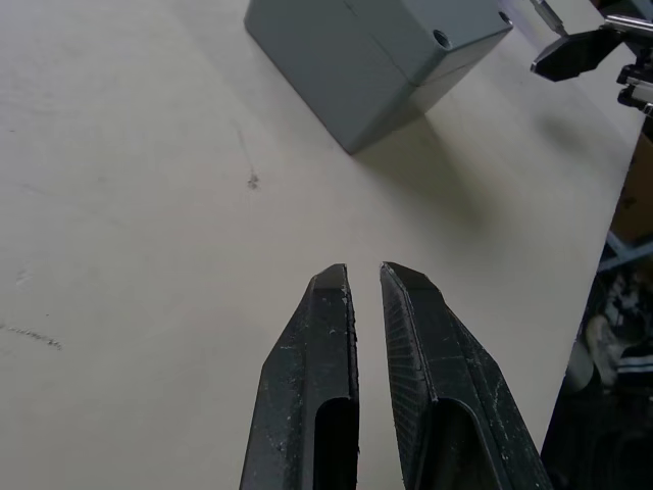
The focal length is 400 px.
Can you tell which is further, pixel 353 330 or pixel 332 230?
pixel 332 230

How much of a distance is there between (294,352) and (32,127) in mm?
116

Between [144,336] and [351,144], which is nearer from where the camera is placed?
[144,336]

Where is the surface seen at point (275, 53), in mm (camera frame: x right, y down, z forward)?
(-22, -84, 177)

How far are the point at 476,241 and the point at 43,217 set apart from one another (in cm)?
17.3

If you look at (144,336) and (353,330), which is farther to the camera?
(144,336)

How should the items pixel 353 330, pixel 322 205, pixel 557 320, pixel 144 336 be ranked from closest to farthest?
pixel 353 330
pixel 144 336
pixel 322 205
pixel 557 320

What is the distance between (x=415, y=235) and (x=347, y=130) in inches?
2.16

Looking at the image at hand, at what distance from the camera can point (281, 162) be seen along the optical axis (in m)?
0.161

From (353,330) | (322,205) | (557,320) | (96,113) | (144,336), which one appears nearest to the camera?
(353,330)

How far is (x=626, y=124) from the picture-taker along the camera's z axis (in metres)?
0.380

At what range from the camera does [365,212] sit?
0.560 ft

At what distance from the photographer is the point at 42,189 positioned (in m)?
0.117

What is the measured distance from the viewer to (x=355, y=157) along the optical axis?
0.599 ft

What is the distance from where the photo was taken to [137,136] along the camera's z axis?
138 millimetres

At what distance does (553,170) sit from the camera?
264 mm

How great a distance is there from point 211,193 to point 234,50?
0.072 meters

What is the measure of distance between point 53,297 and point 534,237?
21.9 cm

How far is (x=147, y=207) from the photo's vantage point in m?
0.129

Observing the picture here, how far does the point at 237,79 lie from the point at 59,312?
4.40 inches

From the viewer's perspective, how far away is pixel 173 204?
13.4 centimetres

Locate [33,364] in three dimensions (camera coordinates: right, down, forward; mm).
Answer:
(-74, 31, 100)

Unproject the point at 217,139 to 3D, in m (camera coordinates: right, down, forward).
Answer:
(-0.041, -0.039, 0.152)
